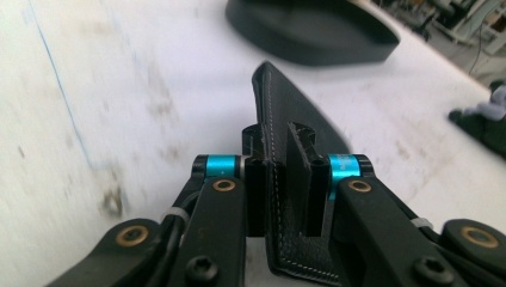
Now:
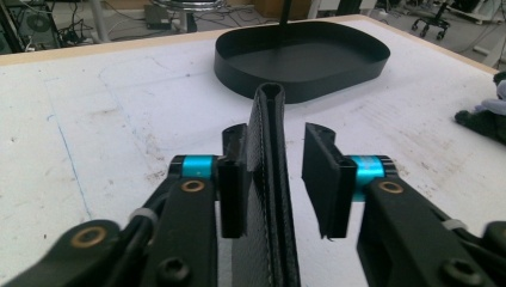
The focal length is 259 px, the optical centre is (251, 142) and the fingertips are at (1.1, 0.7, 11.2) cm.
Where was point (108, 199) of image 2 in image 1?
[102, 124]
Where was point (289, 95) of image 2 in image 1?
[303, 56]
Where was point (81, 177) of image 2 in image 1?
[69, 95]
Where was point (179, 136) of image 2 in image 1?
[186, 76]
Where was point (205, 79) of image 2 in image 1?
[216, 19]
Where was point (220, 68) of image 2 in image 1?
[236, 13]
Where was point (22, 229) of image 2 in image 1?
out of view
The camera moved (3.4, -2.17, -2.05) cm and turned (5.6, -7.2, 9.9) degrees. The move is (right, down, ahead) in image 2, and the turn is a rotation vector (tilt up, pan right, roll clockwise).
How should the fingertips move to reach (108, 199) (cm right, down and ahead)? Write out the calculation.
In image 1: (102, 124)
Lens distortion: small
Corrected for the turn = (102, 124) rotated by (-5.6, 7.2, -9.9) degrees = (143, 171)
Parallax in x = 143 - 108 = 35 px
Pixels from centre = 143 - 251 = -108 px
Depth = (focal length · move right - pixels from centre · move ahead) / parallax = (259 · 3.4 - (-108) · (-2.05)) / 35 = (880.6 - 221.4) / 35 = 659.2 / 35 = 18.8 cm
Right of the camera ≈ -10.5 cm
Down from the camera ≈ 4.2 cm
From the fingertips = (right, down, depth) - fingertips = (-10.5, 4.2, 18.8) - (1.1, 0.7, 11.2) = (-11.6, 3.5, 7.6) cm
Between the fingers? no
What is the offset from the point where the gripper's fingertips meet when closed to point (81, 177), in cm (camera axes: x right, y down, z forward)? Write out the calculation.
In image 1: (69, 95)
Lens distortion: small
Corrected for the turn = (69, 95) rotated by (-5.6, 7.2, -9.9) degrees = (112, 150)
Parallax in x = 112 - 81 = 31 px
Pixels from centre = 112 - 251 = -139 px
Depth = (focal length · move right - pixels from centre · move ahead) / parallax = (259 · 3.4 - (-139) · (-2.05)) / 31 = (880.6 - 284.95) / 31 = 595.65 / 31 = 19.2 cm
Right of the camera = (x - centre x) · depth / focal length = (81 - 251) · 19.2 / 259 = -12.6 cm
Down from the camera = (y - centre y) · depth / focal length = (177 - 142) · 19.2 / 259 = 2.6 cm
From the fingertips = (right, down, depth) - fingertips = (-12.6, 2.6, 19.2) - (1.1, 0.7, 11.2) = (-13.7, 1.9, 8.0) cm
Between the fingers? no
